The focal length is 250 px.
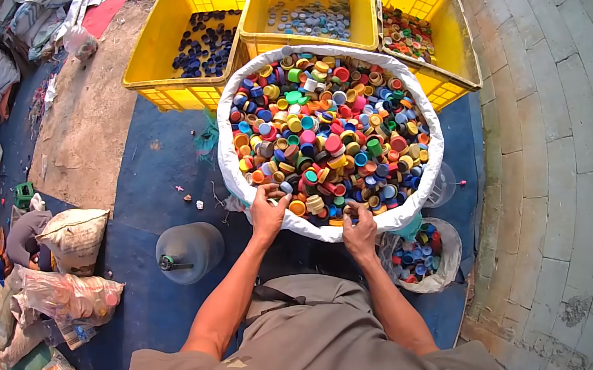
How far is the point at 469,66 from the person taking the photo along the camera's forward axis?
29.47 inches

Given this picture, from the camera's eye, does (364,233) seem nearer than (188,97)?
Yes

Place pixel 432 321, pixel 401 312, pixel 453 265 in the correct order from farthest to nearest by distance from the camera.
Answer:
pixel 432 321
pixel 453 265
pixel 401 312

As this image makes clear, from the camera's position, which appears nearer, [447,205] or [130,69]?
[130,69]

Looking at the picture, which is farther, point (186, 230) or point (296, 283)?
point (186, 230)

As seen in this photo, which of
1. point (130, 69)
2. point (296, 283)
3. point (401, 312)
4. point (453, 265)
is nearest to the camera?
point (401, 312)

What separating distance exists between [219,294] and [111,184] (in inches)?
60.61

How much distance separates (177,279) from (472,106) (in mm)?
2239

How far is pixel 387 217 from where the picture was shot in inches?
23.34

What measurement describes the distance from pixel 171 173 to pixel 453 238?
1.619 meters

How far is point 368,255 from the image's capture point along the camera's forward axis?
481 millimetres

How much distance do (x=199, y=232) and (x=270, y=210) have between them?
28.44 inches

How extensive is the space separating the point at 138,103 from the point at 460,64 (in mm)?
1890

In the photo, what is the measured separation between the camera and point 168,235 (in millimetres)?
1033

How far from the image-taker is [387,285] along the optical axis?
1.416 ft

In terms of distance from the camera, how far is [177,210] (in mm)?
1387

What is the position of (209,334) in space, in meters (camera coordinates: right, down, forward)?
(-0.142, 0.242, 0.338)

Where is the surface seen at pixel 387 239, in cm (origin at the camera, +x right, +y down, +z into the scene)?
(51.3, 30.2, 132.7)

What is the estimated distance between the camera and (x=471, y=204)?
4.651 feet

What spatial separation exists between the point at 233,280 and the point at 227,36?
106.9 centimetres

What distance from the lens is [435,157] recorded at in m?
0.592

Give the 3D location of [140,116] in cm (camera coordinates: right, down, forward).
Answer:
(-106.2, -47.9, 143.0)

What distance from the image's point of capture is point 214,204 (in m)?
1.393
